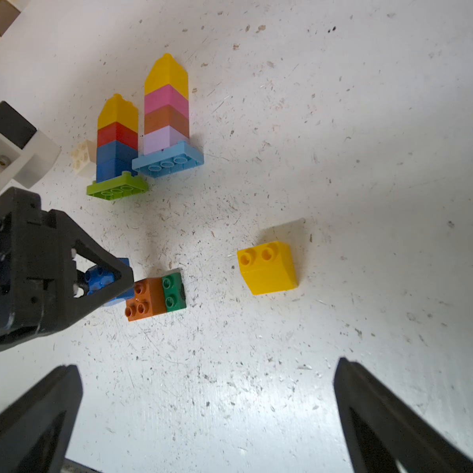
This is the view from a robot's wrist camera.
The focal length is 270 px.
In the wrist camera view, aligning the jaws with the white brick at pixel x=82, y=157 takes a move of 0.151 m to the left and 0.018 m up.
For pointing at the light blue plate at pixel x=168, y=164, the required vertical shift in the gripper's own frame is up.
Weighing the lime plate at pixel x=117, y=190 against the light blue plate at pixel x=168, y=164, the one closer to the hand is the light blue plate.
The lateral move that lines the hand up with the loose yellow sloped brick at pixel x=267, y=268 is 0.043 m to the right.
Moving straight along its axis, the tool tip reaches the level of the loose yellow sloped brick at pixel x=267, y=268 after 0.090 m.
